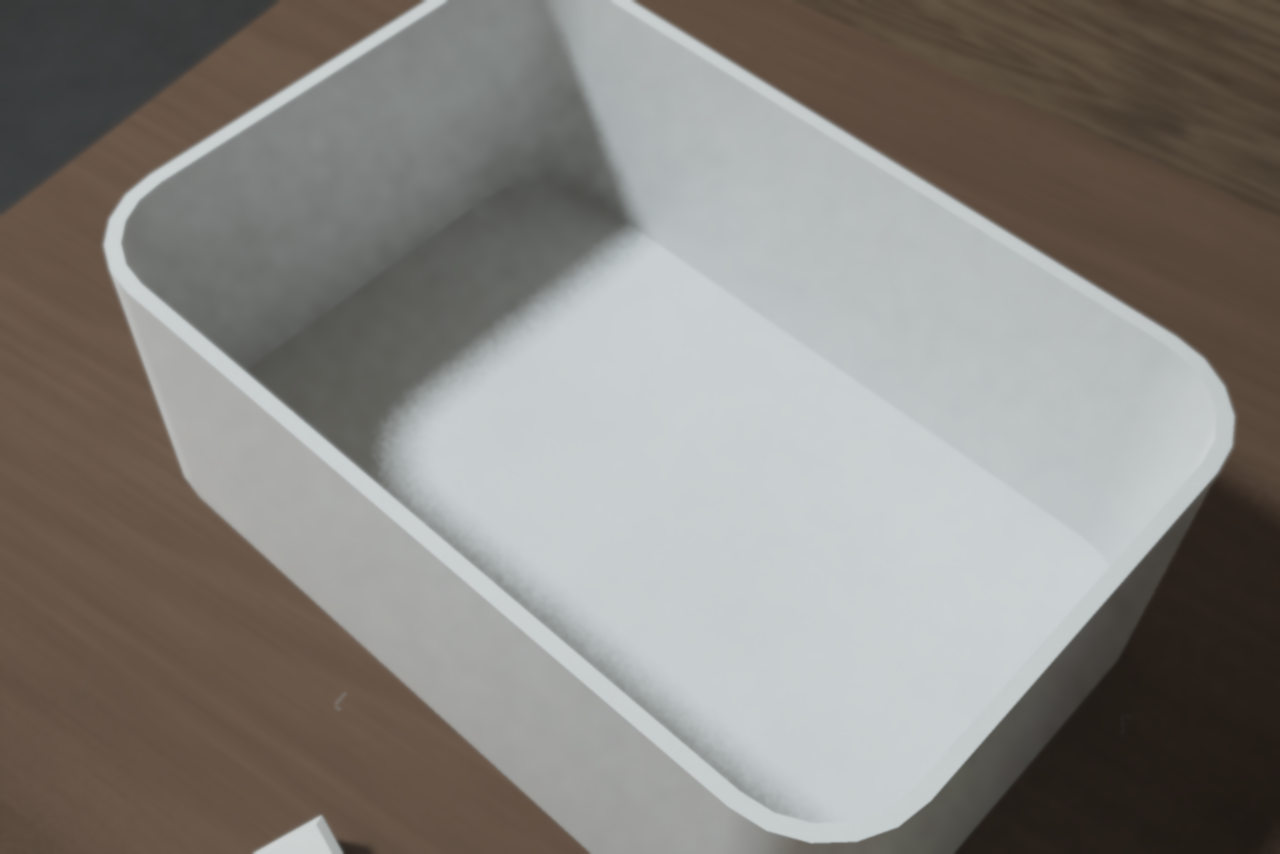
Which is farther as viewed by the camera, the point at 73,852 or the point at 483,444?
the point at 483,444

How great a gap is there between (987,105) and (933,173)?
0.034 meters

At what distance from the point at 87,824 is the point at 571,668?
0.126 meters

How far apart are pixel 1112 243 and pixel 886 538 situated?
0.397 ft

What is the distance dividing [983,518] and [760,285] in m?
0.082

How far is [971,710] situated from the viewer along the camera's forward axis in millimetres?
353

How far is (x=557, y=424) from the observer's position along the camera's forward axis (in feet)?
1.302

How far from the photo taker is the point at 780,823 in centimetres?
26.2

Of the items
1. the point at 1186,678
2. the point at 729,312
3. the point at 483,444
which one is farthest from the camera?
the point at 729,312

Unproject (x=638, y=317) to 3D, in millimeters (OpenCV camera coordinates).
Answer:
(0, -28, 418)

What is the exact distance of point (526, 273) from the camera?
42.6 centimetres

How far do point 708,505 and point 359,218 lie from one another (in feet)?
0.373

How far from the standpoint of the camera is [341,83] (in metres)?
0.371

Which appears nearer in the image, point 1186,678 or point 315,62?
point 1186,678

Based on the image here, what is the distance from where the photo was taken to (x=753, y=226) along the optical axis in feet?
1.305

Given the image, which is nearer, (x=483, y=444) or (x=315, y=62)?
(x=483, y=444)

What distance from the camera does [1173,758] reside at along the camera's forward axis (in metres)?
0.350

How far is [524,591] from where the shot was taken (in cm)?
36.8

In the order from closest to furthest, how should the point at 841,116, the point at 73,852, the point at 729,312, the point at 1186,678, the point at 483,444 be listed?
the point at 73,852 → the point at 1186,678 → the point at 483,444 → the point at 729,312 → the point at 841,116

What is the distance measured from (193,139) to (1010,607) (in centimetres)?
26.0

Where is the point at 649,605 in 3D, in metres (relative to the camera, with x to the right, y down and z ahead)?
(0.002, 0.041, 0.367)

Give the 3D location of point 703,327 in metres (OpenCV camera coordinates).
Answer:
(0.016, -0.026, 0.416)

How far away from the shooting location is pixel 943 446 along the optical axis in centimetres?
39.5
